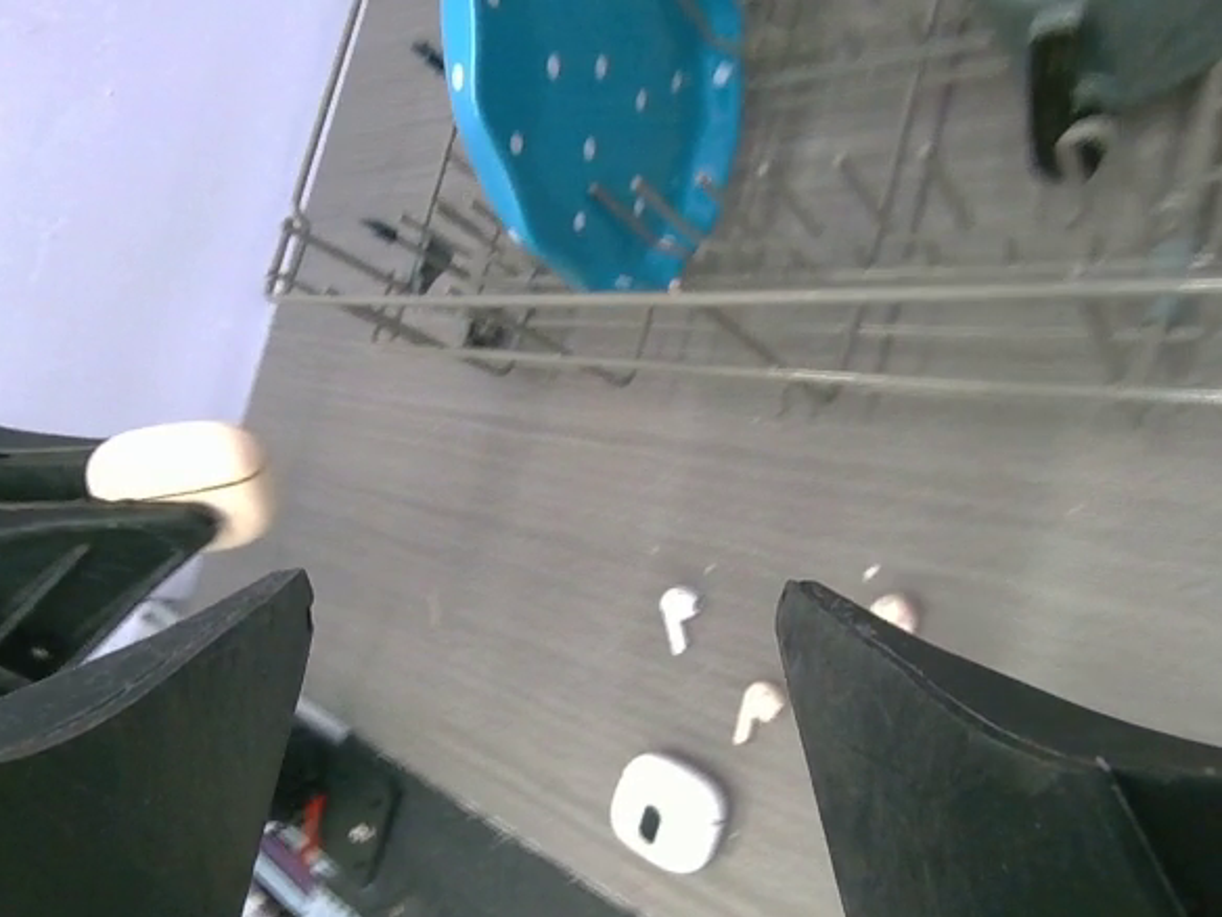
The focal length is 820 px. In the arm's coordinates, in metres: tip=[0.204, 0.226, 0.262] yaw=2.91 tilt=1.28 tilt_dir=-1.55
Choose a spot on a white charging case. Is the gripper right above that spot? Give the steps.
White charging case: at (666, 811)
Going straight down, the gripper lands at: (932, 694)
Offset right in the picture ≈ -0.115 m
Offset up in the picture ≈ -0.048 m
Picture right, in the arm's axes = (cos(yaw), sin(yaw)) = (cos(2.91), sin(2.91)) = (-0.973, 0.230)
Picture up, in the arm's axes = (-sin(yaw), cos(yaw)) = (-0.230, -0.973)
Move = offset right × picture right + offset up × picture up = -0.115 × (-0.973, 0.230) + (-0.048) × (-0.230, -0.973) = (0.123, 0.020) m
Goal = tip + move = (0.204, 0.226) + (0.123, 0.020) = (0.327, 0.246) m
Length of the move = √(0.123² + 0.020²) = 0.125 m
Lined up (within 0.02 m)? 0.125 ≥ 0.02, so no
